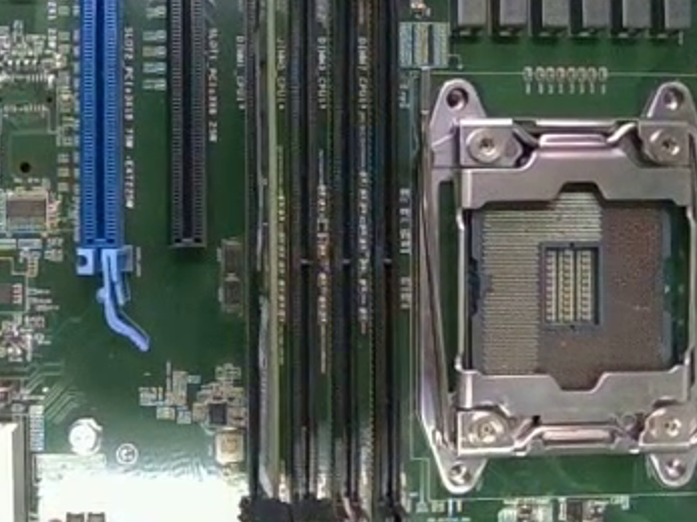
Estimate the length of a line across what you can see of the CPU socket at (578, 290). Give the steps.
Actual size ≈ 8.3 cm
Endpoints: (575, 121), (581, 452)
Apparent size = √((581 − 575)² + (452 − 121)²) = 331 px
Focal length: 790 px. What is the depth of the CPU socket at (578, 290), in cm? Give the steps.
Depth = focal length × actual size / apparent size = 790 × 8.3 / 331 = 19.8 cm
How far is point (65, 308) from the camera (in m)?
0.196
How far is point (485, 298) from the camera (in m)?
0.198
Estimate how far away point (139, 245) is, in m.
0.197
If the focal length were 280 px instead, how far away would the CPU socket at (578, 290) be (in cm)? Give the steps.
Depth = focal length × actual size / apparent size = 280 × 8.3 / 331 = 7.0 cm
